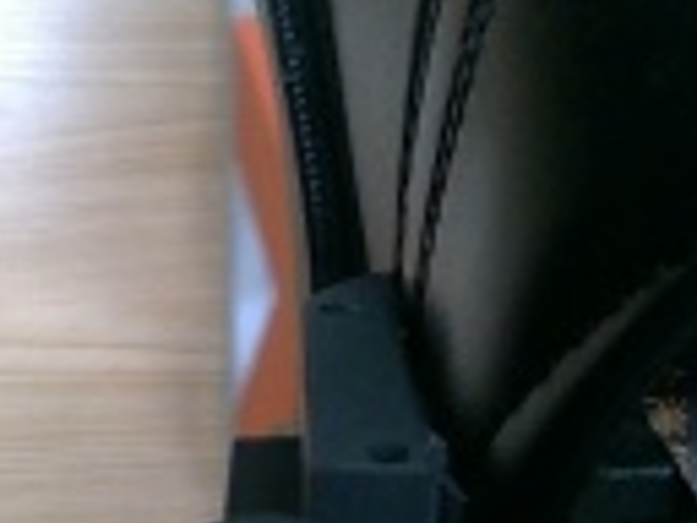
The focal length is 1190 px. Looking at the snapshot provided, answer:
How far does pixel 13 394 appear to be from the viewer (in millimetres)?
328

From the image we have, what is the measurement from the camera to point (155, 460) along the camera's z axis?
0.34 m

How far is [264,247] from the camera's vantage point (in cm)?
34.4

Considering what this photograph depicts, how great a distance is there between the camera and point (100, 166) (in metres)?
0.33

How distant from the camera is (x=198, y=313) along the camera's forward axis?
34.1cm

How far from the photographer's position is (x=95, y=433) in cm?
33.4

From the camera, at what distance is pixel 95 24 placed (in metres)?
0.33

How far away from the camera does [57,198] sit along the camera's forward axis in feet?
1.08

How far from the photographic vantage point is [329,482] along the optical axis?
0.268ft
